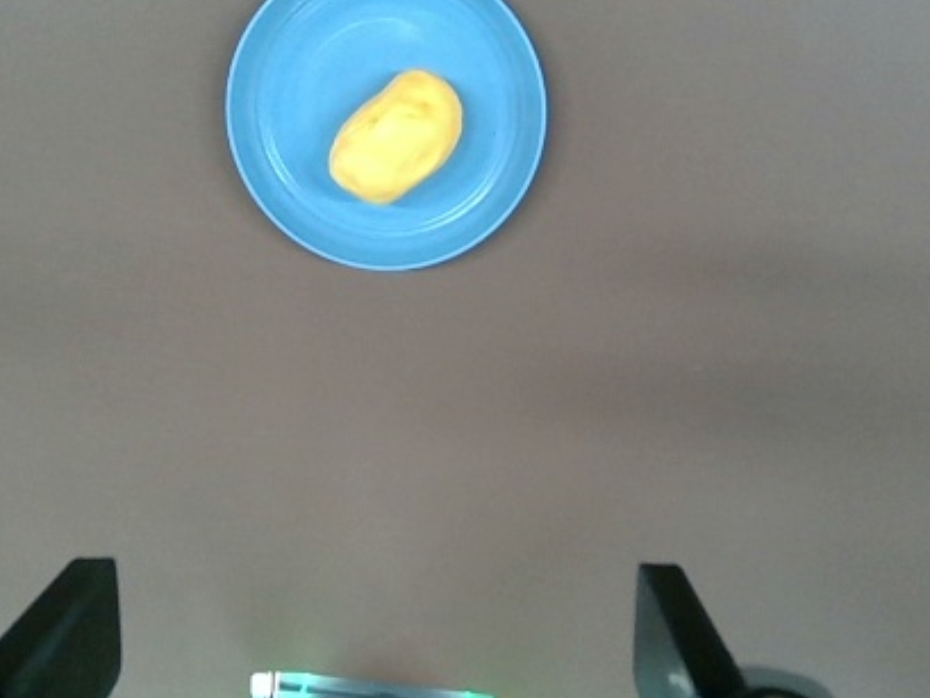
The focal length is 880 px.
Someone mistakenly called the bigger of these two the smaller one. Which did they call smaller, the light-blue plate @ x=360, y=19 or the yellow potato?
The light-blue plate
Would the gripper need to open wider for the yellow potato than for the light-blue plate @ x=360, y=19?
No
